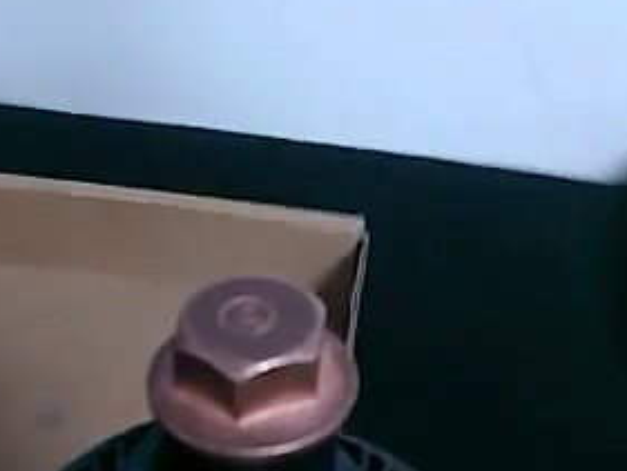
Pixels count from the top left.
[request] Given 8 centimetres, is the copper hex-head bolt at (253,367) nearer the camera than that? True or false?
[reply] False
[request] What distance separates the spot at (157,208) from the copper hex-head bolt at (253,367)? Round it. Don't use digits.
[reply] Twenty-four centimetres
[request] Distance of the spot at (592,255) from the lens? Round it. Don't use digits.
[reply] Thirty-nine centimetres
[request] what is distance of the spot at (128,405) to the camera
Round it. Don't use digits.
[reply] Thirty-three centimetres
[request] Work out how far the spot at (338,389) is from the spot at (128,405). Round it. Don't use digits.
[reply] Twenty-four centimetres
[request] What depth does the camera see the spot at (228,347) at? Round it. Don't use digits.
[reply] Ten centimetres
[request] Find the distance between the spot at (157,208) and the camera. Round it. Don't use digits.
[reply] Thirty-four centimetres
